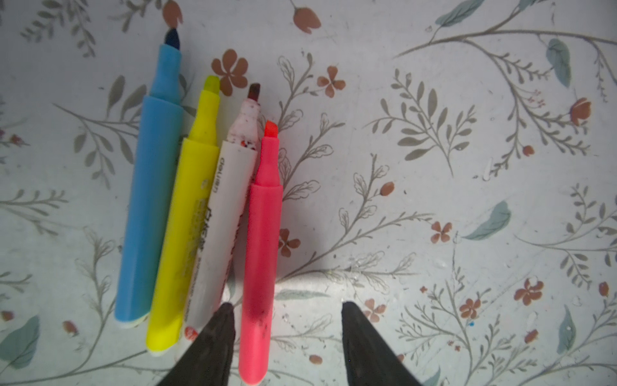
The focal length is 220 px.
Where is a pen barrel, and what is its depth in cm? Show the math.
Position in the image: (161, 114)
Edge pixels: (133, 324), (164, 100)
Apparent span = √((164 - 133)² + (324 - 100)²) = 226 px
Actual span ≈ 9.5 cm
Distance from the camera = focal length × actual span / apparent span = 220 × 9.5 / 226 = 9.2 cm
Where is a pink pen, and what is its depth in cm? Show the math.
Position in the image: (266, 189)
Edge pixels: (246, 251), (277, 254)
Apparent span = √((277 - 246)² + (254 - 251)²) = 31 px
Actual span ≈ 1.4 cm
Distance from the camera = focal length × actual span / apparent span = 220 × 1.4 / 31 = 9.9 cm
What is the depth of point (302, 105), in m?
0.10
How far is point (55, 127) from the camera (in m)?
0.10
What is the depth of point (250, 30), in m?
0.09
